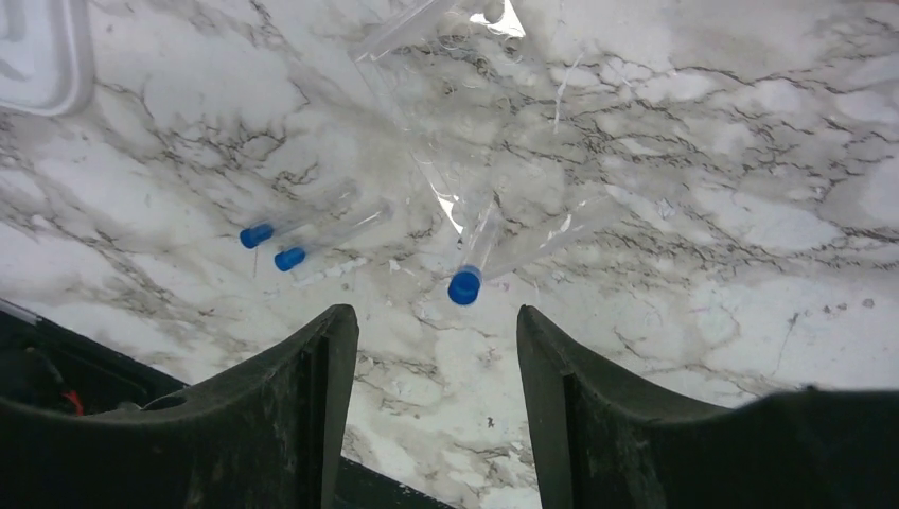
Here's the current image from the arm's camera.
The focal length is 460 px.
Going sideways, which direction moves the gripper toward the white lid: right or left?
1: left
2: right
1
which way from the gripper is the blue stopper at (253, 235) in the image, left or right?
1: left
2: right
1
If the robot picked up the blue stopper and carried it over to the white lid, would it move up or down in the image?
1: up
2: down
1
